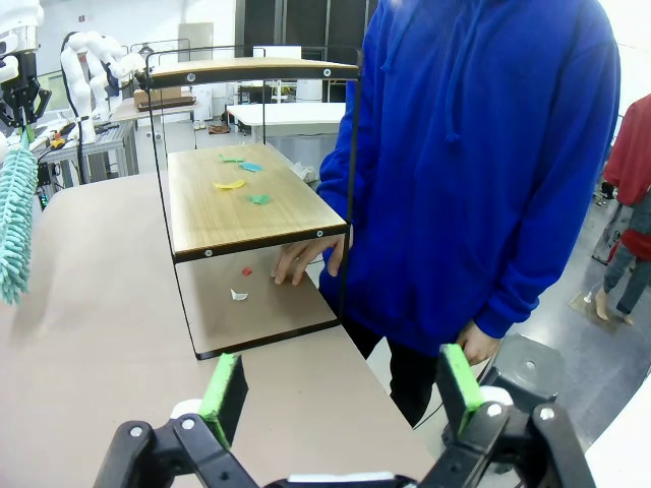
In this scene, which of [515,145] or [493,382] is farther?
[493,382]

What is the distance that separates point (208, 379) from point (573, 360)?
1813 mm

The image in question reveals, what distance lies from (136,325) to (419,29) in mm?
579

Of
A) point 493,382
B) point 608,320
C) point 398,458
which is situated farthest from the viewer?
point 608,320

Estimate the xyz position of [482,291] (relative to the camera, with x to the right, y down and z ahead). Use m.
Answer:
(0.219, 0.053, 0.480)

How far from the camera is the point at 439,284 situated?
516 mm

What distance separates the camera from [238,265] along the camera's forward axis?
2.078 ft

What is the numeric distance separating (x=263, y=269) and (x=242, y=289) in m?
0.065

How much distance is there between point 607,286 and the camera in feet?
5.753

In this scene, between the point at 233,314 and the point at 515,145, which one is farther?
the point at 233,314

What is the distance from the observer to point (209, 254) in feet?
1.243

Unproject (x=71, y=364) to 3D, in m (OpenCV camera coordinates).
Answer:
(-0.350, 0.153, 0.404)

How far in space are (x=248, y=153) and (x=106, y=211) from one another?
1.405 feet

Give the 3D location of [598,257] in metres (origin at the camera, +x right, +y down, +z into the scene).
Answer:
(2.209, 0.035, 2.396)

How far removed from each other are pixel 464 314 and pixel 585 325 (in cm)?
180.9

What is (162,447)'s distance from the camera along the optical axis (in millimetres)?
84

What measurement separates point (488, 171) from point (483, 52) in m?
0.144

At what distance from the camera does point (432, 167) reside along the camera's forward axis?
1.476 feet

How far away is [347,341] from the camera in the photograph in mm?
492

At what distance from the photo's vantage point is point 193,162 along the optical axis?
620 millimetres

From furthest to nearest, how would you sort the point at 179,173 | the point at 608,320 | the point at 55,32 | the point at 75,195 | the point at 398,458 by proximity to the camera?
the point at 55,32
the point at 608,320
the point at 75,195
the point at 179,173
the point at 398,458

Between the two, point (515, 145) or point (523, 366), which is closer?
point (515, 145)

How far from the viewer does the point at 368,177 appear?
1.939ft
